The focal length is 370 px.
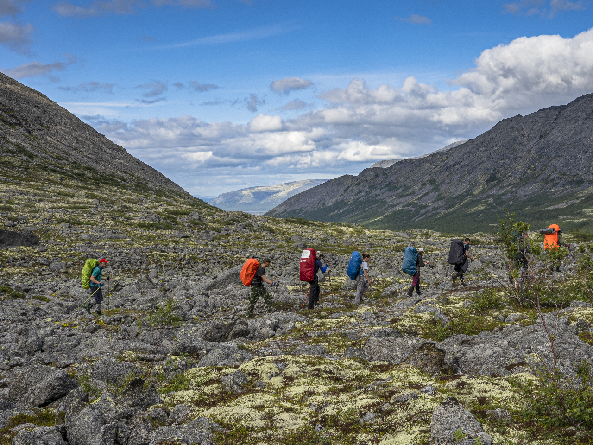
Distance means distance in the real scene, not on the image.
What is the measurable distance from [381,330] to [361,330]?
5.33 feet

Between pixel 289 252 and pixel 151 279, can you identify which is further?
pixel 289 252

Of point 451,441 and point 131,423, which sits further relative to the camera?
point 131,423

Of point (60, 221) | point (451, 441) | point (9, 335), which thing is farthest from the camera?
point (60, 221)

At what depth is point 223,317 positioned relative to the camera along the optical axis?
2190 centimetres

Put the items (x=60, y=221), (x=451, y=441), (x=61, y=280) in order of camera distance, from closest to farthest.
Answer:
(x=451, y=441) < (x=61, y=280) < (x=60, y=221)

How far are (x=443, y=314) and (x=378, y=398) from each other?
10.7m

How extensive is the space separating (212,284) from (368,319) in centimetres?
1397

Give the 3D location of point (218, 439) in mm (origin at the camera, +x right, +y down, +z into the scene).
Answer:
(-1694, 4772, 8097)

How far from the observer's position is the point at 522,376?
32.8ft

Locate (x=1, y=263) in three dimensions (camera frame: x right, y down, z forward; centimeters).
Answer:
(-2599, 360, 3318)

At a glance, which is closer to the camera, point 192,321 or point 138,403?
point 138,403

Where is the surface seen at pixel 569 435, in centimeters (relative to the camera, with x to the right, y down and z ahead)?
(539, 420, 704)

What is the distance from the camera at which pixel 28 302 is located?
77.8ft

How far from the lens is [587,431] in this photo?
6.92m

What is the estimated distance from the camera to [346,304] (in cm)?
2503

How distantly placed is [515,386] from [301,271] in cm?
1450

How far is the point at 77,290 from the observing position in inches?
1087

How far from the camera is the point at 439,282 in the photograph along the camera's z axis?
31649 mm

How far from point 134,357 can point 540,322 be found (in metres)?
16.2

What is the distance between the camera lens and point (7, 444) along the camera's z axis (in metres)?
7.95

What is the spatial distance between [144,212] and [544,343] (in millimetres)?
72376

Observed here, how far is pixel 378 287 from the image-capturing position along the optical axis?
30419 millimetres
